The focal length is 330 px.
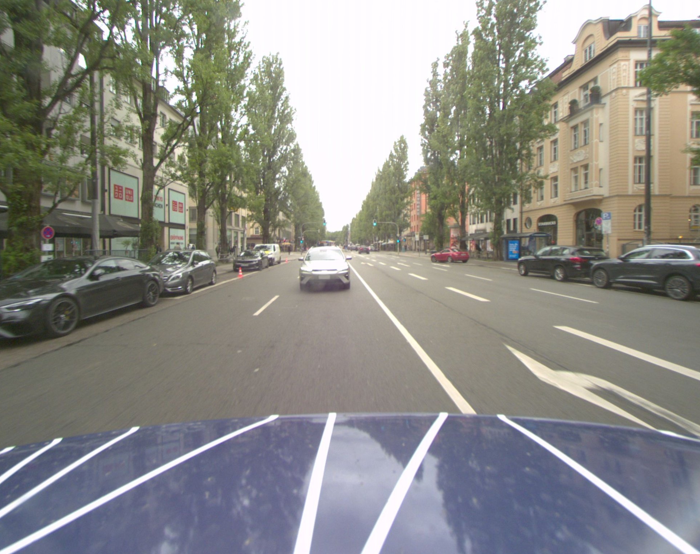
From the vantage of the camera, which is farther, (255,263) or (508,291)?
(255,263)

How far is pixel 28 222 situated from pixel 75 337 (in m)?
7.01

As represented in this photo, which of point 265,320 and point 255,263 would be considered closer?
point 265,320

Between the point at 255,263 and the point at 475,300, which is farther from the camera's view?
the point at 255,263

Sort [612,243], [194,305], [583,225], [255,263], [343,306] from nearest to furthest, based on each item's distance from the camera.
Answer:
1. [343,306]
2. [194,305]
3. [255,263]
4. [612,243]
5. [583,225]

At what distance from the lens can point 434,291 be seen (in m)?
11.4

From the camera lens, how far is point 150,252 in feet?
59.2

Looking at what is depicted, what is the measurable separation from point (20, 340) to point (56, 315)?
65cm

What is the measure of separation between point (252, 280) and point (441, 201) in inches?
1182

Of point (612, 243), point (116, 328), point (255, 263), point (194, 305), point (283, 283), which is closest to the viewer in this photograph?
point (116, 328)

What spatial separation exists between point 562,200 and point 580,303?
3066cm

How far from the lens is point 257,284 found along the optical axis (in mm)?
14768

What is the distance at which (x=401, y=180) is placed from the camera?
7709cm

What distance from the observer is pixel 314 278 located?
10875 millimetres

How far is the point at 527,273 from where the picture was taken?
17.9m

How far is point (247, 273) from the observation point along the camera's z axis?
20633mm

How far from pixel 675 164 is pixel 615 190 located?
588 centimetres

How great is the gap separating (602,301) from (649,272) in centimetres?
247

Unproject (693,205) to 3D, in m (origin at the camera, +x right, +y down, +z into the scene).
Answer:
(29.11, -6.19, 29.25)

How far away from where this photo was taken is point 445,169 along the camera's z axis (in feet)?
148

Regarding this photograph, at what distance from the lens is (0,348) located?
495cm

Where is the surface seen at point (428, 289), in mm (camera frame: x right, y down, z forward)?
(2755, 405, 11964)

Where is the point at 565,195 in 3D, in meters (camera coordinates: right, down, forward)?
(21.81, -8.43, 34.12)
